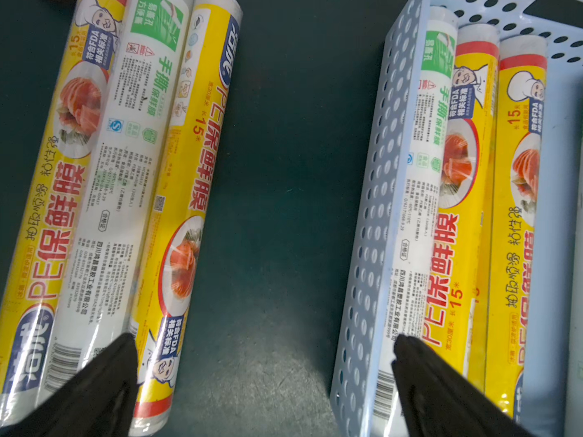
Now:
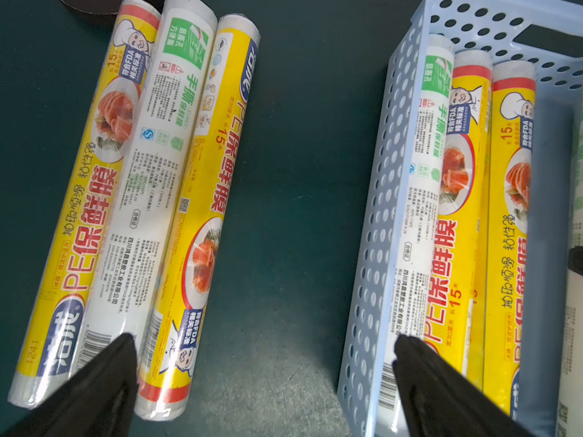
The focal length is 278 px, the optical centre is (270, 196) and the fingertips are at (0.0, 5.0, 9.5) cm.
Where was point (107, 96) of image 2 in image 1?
[70, 83]
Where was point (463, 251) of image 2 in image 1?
[465, 247]
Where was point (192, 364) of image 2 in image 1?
[173, 374]
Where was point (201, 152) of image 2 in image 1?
[177, 144]
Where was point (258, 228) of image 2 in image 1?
[244, 225]
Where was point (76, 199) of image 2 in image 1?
[39, 199]
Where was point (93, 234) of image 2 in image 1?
[60, 237]
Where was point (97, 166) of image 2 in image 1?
[61, 163]
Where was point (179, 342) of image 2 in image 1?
[156, 353]
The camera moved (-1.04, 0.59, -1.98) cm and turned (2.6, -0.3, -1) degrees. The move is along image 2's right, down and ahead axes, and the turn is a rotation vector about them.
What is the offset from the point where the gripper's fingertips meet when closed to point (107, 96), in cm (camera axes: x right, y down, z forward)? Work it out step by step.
Match in image 1: (70, 83)
Lens distortion: small
Corrected for the turn = (70, 83) rotated by (-2.6, 0.3, 1) degrees = (77, 94)
Disparity in x = 77 - 107 = -30 px
Pixels from centre = 77 - 270 = -193 px
Depth = (focal length × move right - pixels from centre × move ahead) / disparity = (278 × (-1.04) - (-193) × (-1.98)) / (-30) = (-289.12 - 382.14) / (-30) = -671.26 / (-30) = 22.4 cm
Right of the camera ≈ -13.2 cm
Down from the camera ≈ -7.6 cm
From the fingertips = (right, down, depth) - fingertips = (-13.2, -7.6, 22.4) - (0.0, 5.0, 9.5) = (-13.2, -12.6, 12.9) cm
Between the fingers? no
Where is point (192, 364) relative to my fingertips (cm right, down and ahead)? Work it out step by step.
Match in image 1: (173, 374)
Lens distortion: small
Corrected for the turn = (173, 374) rotated by (-2.6, 0.3, 1) degrees = (168, 390)
Disparity in y = 390 - 364 = 26 px
Pixels from centre = 390 - 196 = 194 px
Depth = (focal length × move down - pixels from centre × move ahead) / disparity = (278 × 0.59 - 194 × (-1.98)) / 26 = (164.02 - (-384.12)) / 26 = 548.14 / 26 = 21.1 cm
Right of the camera ≈ -5.9 cm
Down from the camera ≈ 12.0 cm
From the fingertips = (right, down, depth) - fingertips = (-5.9, 12.0, 21.1) - (0.0, 5.0, 9.5) = (-5.9, 7.0, 11.6) cm
Between the fingers? no
